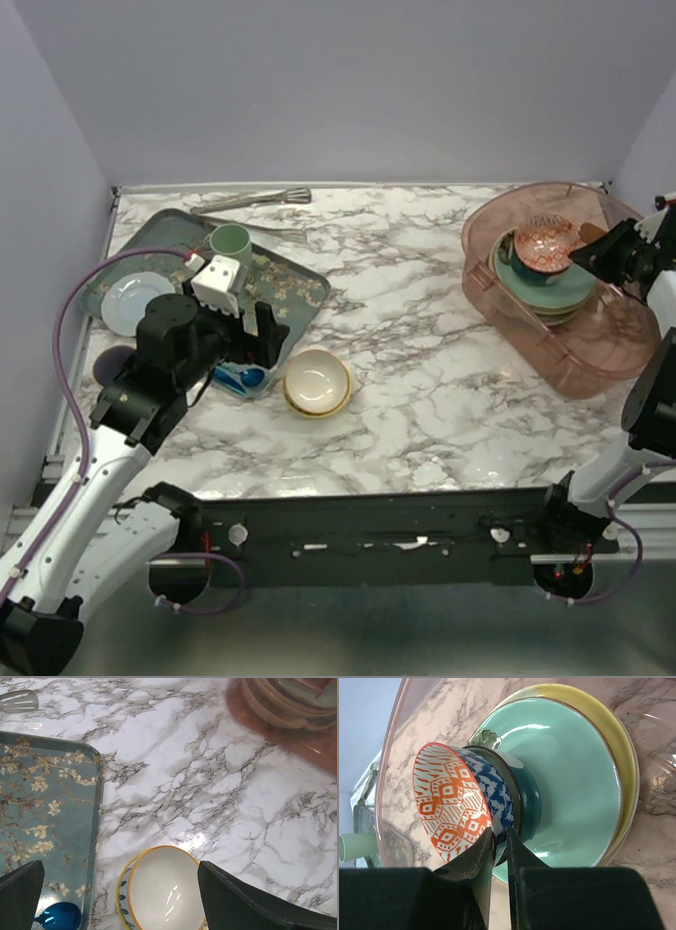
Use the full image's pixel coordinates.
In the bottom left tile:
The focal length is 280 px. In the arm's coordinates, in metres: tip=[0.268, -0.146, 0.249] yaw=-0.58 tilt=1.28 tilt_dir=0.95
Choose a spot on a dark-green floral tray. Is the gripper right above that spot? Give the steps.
Dark-green floral tray: at (10, 815)
Where the gripper would land: (99, 916)
Offset right in the picture ~ -0.130 m
Offset up in the picture ~ 0.130 m
Picture right, in the arm's axes = (cos(yaw), sin(yaw)) = (cos(-0.58), sin(-0.58)) = (0.836, -0.548)
Picture up, in the arm's axes = (-sin(yaw), cos(yaw)) = (0.548, 0.836)
Move = offset right * picture right + offset up * picture up = -0.130 * (0.836, -0.548) + 0.130 * (0.548, 0.836) = (-0.037, 0.180) m
New position = tip + move = (0.268, -0.146) + (-0.037, 0.180) = (0.231, 0.034) m
Length of the move = sqrt((-0.037)**2 + 0.180**2) = 0.184 m
Lined up (within 0.02 m)? 0.184 >= 0.02, so no
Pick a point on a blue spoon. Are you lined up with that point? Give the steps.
Blue spoon: at (56, 918)
Where the gripper would land: (99, 916)
Offset right in the picture ~ -0.052 m
Offset up in the picture ~ -0.005 m
Picture right, in the arm's axes = (cos(yaw), sin(yaw)) = (cos(-0.58), sin(-0.58)) = (0.836, -0.548)
Picture up, in the arm's axes = (-sin(yaw), cos(yaw)) = (0.548, 0.836)
Move = offset right * picture right + offset up * picture up = -0.052 * (0.836, -0.548) + (-0.005) * (0.548, 0.836) = (-0.046, 0.024) m
New position = tip + move = (0.268, -0.146) + (-0.046, 0.024) = (0.222, -0.122) m
Length of the move = sqrt((-0.046)**2 + 0.024**2) = 0.052 m
Lined up (within 0.02 m)? 0.052 >= 0.02, so no
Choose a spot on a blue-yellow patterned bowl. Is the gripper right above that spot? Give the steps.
Blue-yellow patterned bowl: at (166, 897)
Where the gripper would land: (99, 916)
Offset right in the picture ~ 0.090 m
Offset up in the picture ~ 0.027 m
Picture right, in the arm's axes = (cos(yaw), sin(yaw)) = (cos(-0.58), sin(-0.58)) = (0.836, -0.548)
Picture up, in the arm's axes = (-sin(yaw), cos(yaw)) = (0.548, 0.836)
Move = offset right * picture right + offset up * picture up = 0.090 * (0.836, -0.548) + 0.027 * (0.548, 0.836) = (0.090, -0.027) m
New position = tip + move = (0.268, -0.146) + (0.090, -0.027) = (0.358, -0.173) m
Length of the move = sqrt(0.090**2 + (-0.027)**2) = 0.094 m
Lined up (within 0.02 m)? 0.094 >= 0.02, so no
